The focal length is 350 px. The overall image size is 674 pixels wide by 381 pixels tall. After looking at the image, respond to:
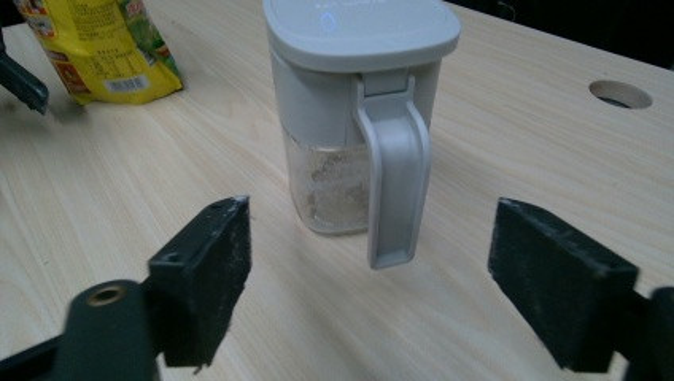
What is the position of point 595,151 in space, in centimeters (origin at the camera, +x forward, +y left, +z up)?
(25.3, -19.1, 2.9)

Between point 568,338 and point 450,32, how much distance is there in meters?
0.103

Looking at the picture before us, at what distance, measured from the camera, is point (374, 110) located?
0.129 metres

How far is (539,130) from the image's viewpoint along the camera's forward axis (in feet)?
0.889

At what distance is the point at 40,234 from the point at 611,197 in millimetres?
354

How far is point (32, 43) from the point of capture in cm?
38.7

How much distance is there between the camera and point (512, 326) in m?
0.164

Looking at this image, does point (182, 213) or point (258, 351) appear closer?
point (258, 351)

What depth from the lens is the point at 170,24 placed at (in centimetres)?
42.2

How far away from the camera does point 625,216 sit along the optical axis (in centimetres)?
21.1

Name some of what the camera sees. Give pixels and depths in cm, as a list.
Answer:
- handle (395, 183): 13.1 cm

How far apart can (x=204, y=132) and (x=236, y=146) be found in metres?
0.033

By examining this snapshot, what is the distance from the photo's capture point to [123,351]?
0.157 ft

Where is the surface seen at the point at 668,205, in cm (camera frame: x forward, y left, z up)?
(21.6, -20.9, -1.0)

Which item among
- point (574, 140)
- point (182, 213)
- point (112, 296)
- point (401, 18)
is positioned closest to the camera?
point (112, 296)

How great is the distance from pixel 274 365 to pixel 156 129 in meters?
0.211

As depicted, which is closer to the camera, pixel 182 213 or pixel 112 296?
pixel 112 296

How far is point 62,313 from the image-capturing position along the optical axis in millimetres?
170
